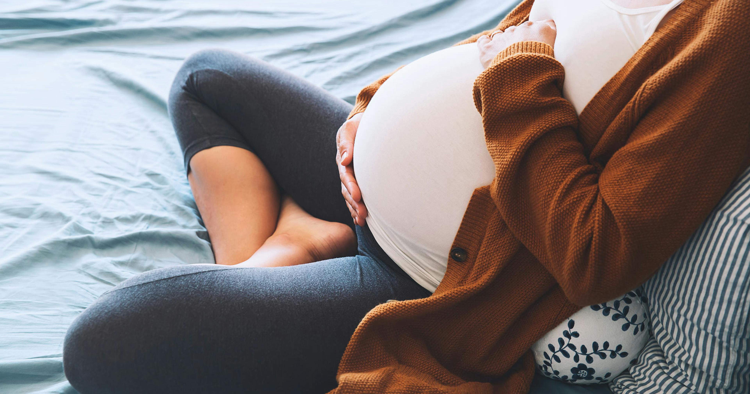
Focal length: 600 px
Q: How far back from the lens is the white pillow with floral print @ [596, 341]? No need to be exact.
A: Close to 79 centimeters.
Q: Hey, which is nearer the camera, the point at [98, 255] or the point at [593, 140]?
A: Looks like the point at [593, 140].
Q: Range to the point at [206, 166]? No need to be exact.
A: Approximately 115 centimeters.
Q: Give me the depth of the point at [97, 275]. No need to be exact.
A: It's about 104 centimeters away.
Q: How long would a straight line from the point at [97, 275] to the point at [206, 166] be? No need to be exact.
A: Roughly 27 centimeters.
